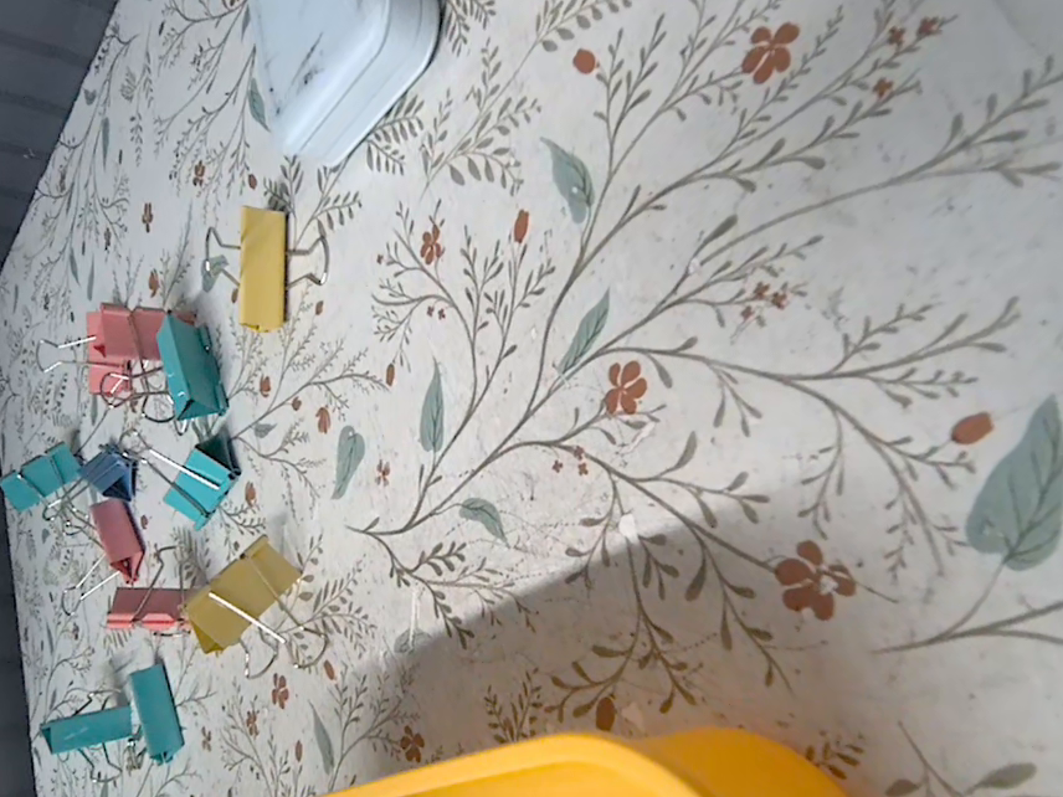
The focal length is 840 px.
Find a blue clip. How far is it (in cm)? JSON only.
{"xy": [189, 364], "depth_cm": 44.2}
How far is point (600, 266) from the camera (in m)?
0.260
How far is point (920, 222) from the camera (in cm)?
19.0
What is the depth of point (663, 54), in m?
0.241
